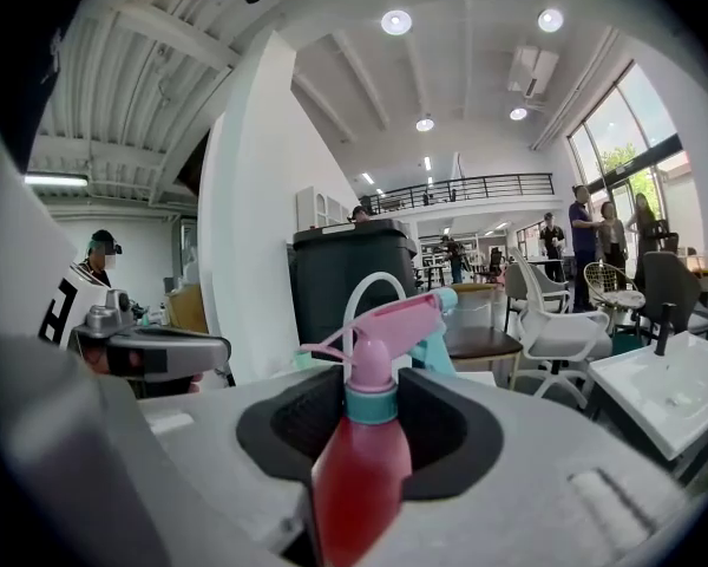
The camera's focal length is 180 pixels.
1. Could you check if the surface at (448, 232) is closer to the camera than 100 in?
No
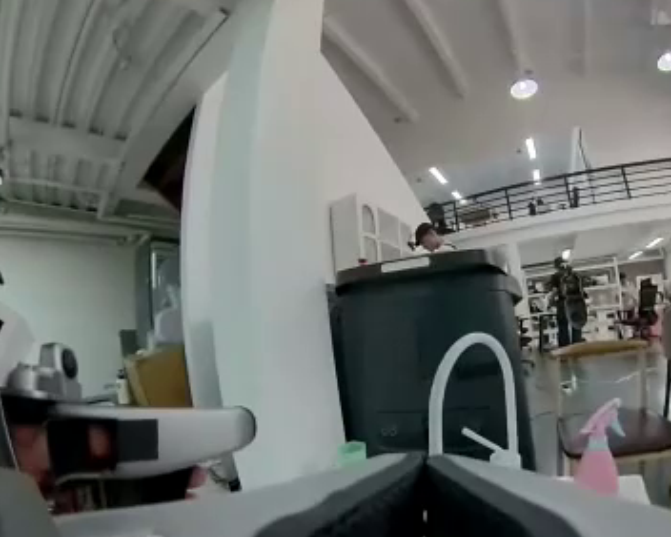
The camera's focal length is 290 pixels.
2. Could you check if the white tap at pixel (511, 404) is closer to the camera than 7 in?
No
